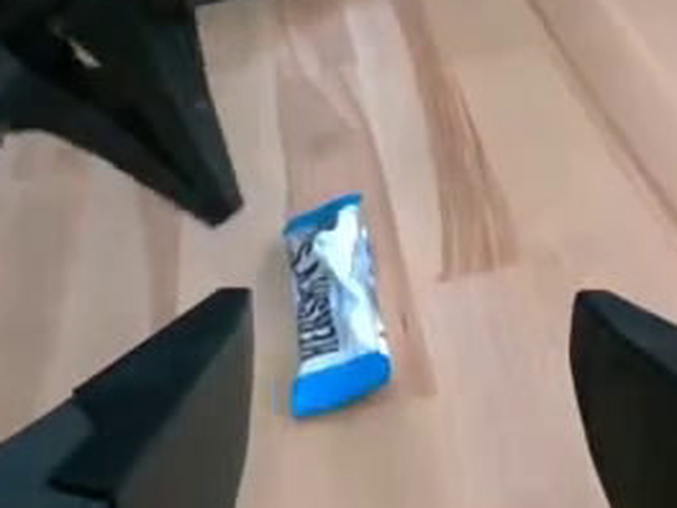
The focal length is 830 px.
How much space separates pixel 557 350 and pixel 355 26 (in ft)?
0.825

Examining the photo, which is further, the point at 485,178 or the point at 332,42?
the point at 332,42

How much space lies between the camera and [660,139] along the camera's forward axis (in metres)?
0.333

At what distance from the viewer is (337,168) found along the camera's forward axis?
36.0 cm

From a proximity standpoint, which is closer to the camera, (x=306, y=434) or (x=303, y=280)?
(x=306, y=434)

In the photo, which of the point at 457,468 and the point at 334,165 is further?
the point at 334,165

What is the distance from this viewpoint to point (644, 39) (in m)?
0.388

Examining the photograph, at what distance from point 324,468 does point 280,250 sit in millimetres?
102

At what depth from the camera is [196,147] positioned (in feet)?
0.820

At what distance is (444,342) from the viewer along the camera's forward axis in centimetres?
27.6

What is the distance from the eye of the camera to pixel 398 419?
10.18 inches

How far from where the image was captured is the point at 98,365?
11.84 inches

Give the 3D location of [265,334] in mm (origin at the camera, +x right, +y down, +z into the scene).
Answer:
(-25, 28, 295)

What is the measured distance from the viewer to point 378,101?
0.393 m

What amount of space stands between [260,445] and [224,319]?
0.573 feet

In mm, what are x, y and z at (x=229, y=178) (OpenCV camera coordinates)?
(-34, -24, 259)

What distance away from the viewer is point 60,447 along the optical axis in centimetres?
6.7

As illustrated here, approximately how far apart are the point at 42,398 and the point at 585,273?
192mm

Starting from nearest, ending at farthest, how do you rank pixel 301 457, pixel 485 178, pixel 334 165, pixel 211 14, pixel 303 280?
pixel 301 457 → pixel 303 280 → pixel 485 178 → pixel 334 165 → pixel 211 14

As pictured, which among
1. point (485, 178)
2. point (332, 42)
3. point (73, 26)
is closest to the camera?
point (73, 26)

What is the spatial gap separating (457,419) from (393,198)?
111 mm

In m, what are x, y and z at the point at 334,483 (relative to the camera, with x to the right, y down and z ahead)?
(-0.001, 0.066, 0.246)

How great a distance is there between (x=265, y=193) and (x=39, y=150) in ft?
0.451
